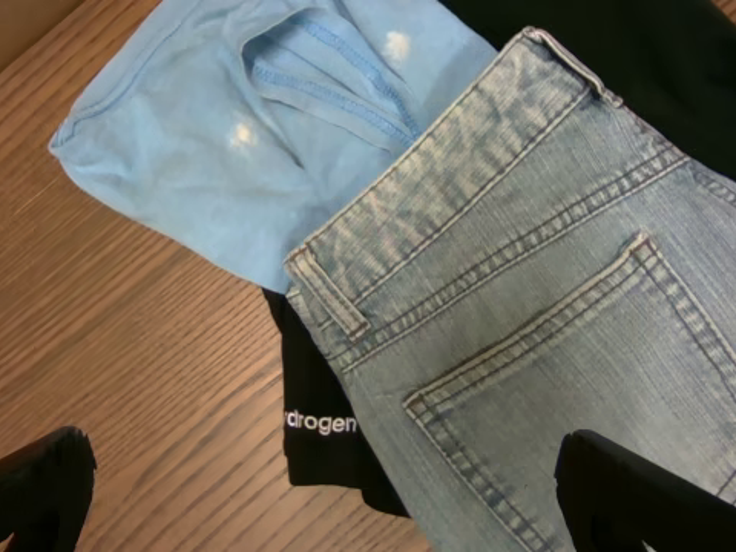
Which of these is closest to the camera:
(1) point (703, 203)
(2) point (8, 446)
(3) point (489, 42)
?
(1) point (703, 203)

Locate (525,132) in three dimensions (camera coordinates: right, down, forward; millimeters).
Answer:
(70, -64, 229)

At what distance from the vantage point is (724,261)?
22.5 cm

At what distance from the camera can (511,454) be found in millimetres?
237

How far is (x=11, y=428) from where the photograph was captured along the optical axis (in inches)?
10.90

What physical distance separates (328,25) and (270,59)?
3.4 cm

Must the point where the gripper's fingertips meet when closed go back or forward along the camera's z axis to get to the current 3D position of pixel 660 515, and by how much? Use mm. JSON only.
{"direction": "back", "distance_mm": 23}

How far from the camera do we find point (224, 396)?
10.90 inches

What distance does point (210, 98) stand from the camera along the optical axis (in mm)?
272

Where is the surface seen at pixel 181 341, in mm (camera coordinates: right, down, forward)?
(-108, 38, 280)

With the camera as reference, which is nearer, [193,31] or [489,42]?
[489,42]

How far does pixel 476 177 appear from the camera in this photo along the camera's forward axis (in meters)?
0.23

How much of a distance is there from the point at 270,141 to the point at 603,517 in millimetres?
224

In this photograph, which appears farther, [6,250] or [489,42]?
[6,250]

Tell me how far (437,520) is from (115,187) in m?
0.25

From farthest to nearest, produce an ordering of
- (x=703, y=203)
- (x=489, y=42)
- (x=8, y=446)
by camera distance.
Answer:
(x=8, y=446), (x=489, y=42), (x=703, y=203)

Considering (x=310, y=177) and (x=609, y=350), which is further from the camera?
(x=310, y=177)

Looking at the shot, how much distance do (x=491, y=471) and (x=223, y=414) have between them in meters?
0.14

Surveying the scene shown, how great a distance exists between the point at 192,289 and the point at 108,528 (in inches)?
5.74

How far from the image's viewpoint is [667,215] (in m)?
0.23

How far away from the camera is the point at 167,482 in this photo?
274mm

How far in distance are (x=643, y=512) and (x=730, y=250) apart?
0.19m

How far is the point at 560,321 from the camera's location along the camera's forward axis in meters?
0.23

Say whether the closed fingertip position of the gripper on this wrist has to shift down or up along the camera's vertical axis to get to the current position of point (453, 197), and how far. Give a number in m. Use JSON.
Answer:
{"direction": "up", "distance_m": 0.071}

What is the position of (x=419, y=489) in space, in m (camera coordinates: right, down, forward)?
(0.024, 0.103, 0.243)

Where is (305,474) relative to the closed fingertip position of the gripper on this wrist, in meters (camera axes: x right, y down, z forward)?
(-0.025, 0.072, 0.170)

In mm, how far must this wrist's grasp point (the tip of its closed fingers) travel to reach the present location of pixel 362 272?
149
